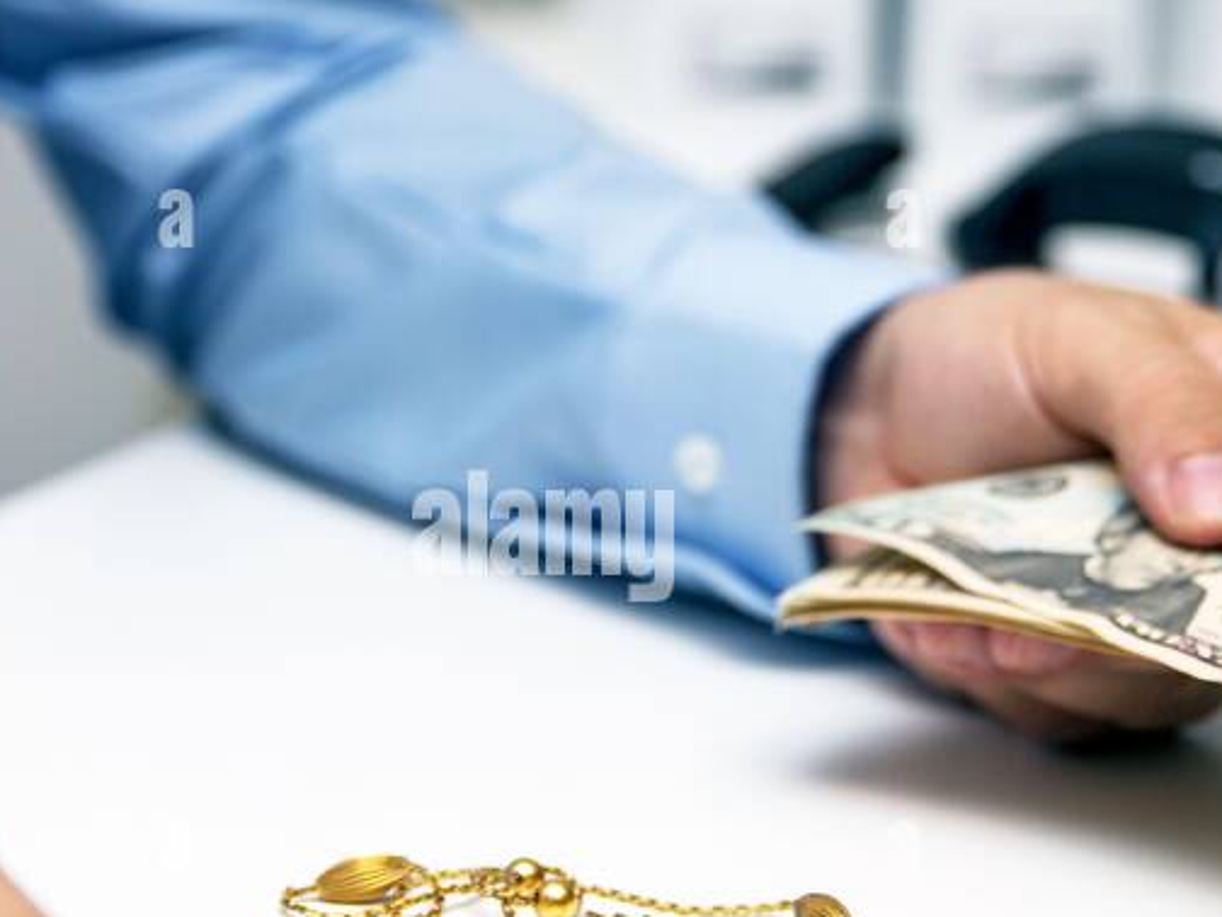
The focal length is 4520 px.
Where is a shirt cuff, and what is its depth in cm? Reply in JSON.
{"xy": [740, 391], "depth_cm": 85.9}
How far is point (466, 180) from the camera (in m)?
0.940
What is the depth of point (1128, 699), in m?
0.770
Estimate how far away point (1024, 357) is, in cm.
81.8
